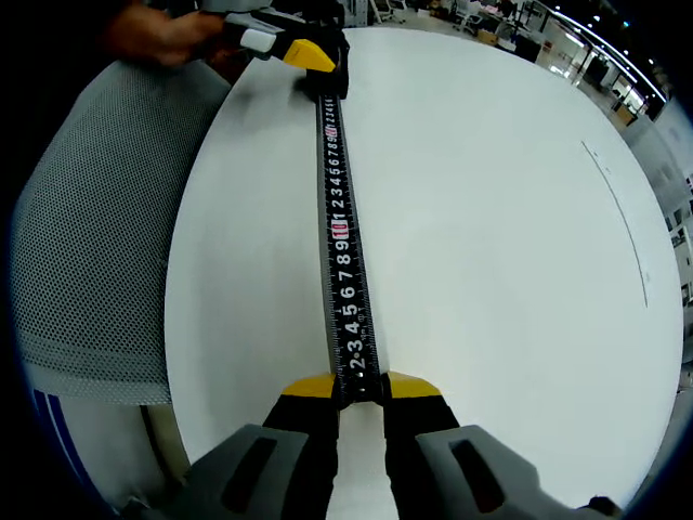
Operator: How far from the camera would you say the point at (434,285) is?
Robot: 14.4 cm
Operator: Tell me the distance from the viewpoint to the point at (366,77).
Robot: 22.5 cm
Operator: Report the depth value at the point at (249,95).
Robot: 22.6 cm
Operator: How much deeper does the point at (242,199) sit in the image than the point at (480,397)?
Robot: 4.9 cm
